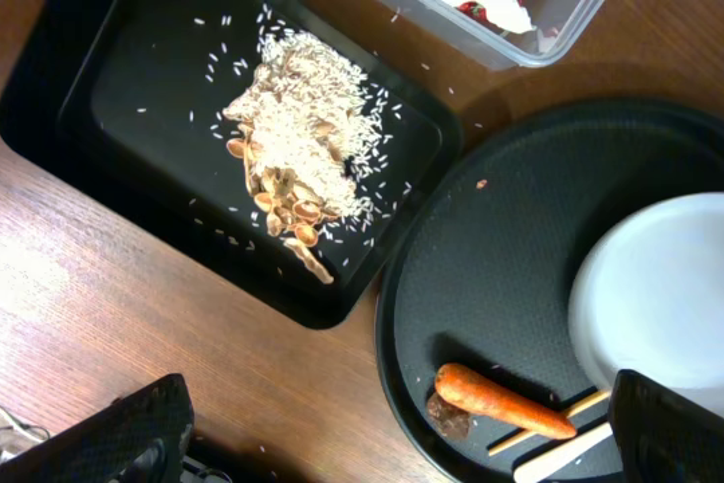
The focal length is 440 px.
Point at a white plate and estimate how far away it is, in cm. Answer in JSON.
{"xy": [703, 294], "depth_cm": 35.4}
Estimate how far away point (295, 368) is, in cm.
37.3
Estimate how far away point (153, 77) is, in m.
0.32
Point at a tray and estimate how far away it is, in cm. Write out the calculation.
Location: (605, 156)
Opposite edges: (393, 411), (707, 116)
Size in pixels = √((707 − 393)² + (411 − 116)²) = 431 px
Physical size ≈ 33.5 cm
Depth = focal length × physical size ÷ size in pixels = 440 × 33.5 ÷ 431 = 34.2 cm
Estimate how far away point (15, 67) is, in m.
0.28
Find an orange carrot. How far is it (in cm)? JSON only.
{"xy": [467, 389], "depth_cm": 35.5}
